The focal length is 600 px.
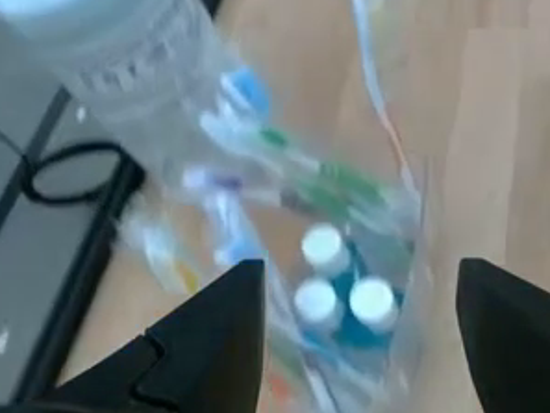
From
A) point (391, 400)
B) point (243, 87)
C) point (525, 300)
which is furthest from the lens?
point (391, 400)

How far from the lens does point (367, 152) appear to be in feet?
1.502

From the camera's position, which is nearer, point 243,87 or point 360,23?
point 243,87

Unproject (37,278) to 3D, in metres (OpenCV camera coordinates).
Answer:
(-0.632, 0.191, 1.646)

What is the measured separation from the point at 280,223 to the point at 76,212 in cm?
138.7

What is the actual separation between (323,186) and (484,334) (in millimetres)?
241

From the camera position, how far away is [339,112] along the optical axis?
1.591 ft

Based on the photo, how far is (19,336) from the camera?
1.567m

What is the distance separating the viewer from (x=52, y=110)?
1.979 metres

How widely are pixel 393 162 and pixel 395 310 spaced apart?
167mm

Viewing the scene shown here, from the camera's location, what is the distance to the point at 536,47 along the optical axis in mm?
451

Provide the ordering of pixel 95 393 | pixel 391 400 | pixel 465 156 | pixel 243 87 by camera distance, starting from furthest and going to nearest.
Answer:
pixel 465 156 > pixel 391 400 > pixel 243 87 > pixel 95 393

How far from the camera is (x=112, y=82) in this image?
0.361 metres

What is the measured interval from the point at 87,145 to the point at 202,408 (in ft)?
6.066

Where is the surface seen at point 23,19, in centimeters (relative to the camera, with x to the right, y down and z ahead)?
(-13.7, -10.2, 32.6)

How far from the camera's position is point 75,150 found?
182.9 centimetres

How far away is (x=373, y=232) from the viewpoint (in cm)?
35.1

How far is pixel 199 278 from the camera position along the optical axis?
0.275 metres

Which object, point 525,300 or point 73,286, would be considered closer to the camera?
point 525,300

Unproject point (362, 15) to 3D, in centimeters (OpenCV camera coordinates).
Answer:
(7.9, -17.2, 52.9)

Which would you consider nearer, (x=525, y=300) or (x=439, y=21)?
(x=525, y=300)

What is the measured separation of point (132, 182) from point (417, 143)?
0.779ft

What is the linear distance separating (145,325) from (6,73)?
6.674 ft
